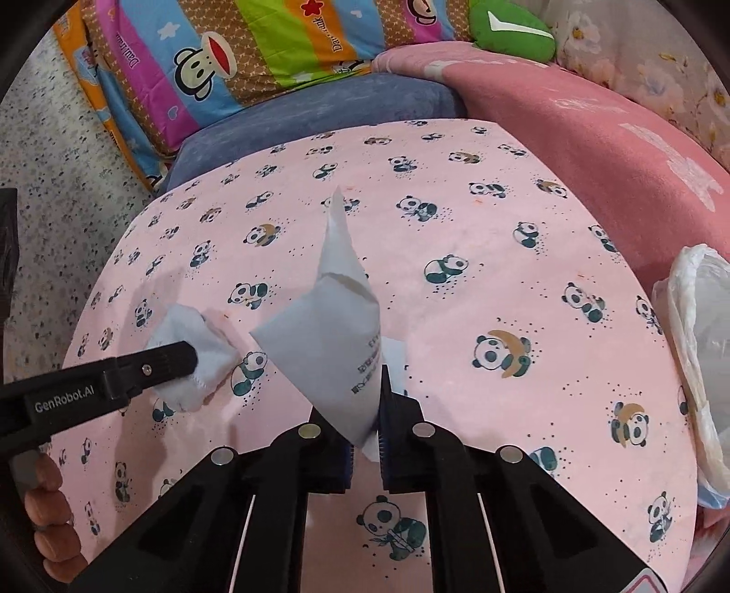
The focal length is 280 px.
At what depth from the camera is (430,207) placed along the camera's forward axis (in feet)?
0.742

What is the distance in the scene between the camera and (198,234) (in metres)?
0.273

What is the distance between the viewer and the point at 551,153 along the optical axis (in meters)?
0.353

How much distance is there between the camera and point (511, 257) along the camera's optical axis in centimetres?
18.4

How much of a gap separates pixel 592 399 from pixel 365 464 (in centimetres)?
13.4

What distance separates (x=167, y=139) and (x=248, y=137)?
437 millimetres

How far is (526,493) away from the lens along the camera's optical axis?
4.8 centimetres

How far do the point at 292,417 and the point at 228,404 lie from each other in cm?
4.7

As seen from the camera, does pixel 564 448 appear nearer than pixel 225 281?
Yes

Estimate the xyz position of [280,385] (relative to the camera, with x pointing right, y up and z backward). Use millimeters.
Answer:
(-52, -47, -159)

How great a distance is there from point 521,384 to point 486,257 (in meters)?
0.094

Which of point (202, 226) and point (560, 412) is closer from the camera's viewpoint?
point (560, 412)

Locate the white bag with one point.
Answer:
(694, 347)

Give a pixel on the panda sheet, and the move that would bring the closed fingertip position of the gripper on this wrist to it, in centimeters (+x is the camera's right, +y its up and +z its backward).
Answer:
(456, 296), offset (5.6, 4.3, -4.4)

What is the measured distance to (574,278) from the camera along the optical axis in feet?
0.538

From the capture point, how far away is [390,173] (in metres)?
0.266

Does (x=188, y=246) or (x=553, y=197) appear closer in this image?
(x=553, y=197)

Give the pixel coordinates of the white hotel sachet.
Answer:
[333,347]

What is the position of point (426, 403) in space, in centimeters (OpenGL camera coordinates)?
(3.1, -5.0, -14.0)

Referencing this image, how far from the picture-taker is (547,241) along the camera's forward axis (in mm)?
187
